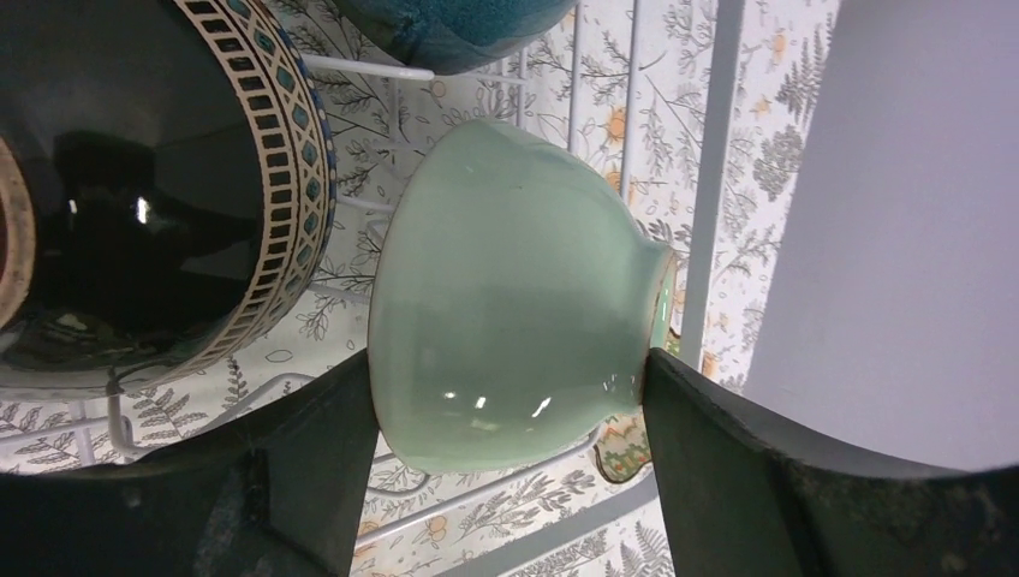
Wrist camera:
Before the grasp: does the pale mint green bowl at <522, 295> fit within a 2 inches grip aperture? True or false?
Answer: false
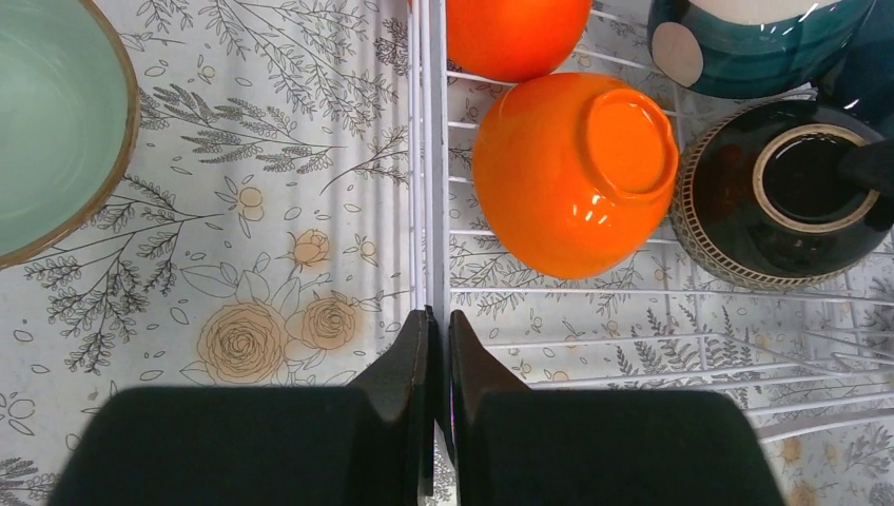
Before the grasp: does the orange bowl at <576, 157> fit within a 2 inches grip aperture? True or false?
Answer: false
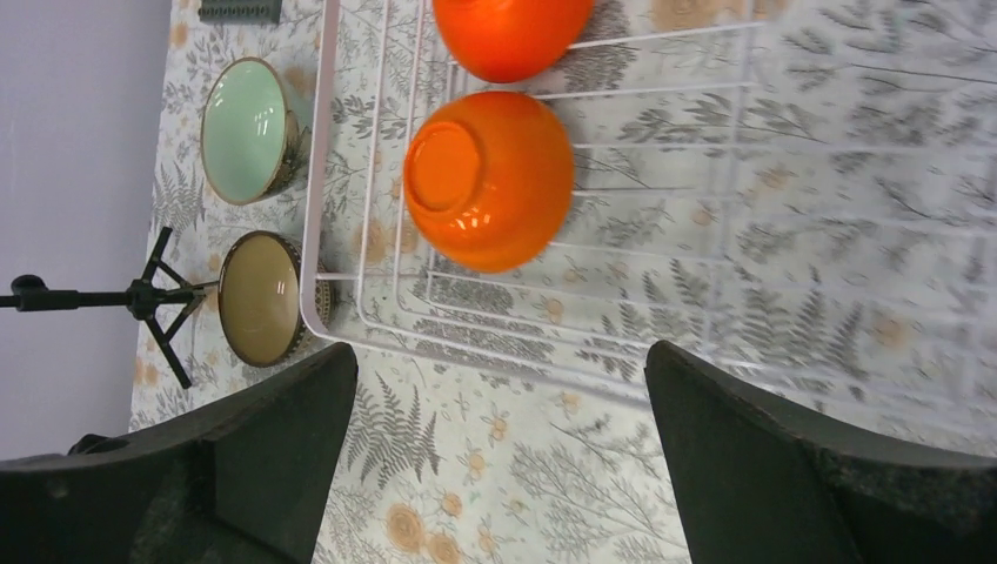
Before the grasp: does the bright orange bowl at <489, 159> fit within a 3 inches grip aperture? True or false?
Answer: false
